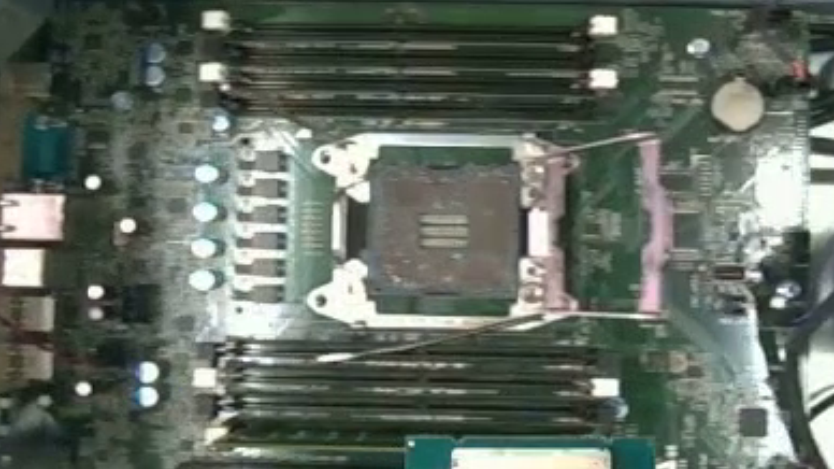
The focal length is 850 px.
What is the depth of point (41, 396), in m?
0.321
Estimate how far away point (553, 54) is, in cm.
33.5
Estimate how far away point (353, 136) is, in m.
0.336
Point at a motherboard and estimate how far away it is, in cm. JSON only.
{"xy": [362, 226], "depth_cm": 33.3}
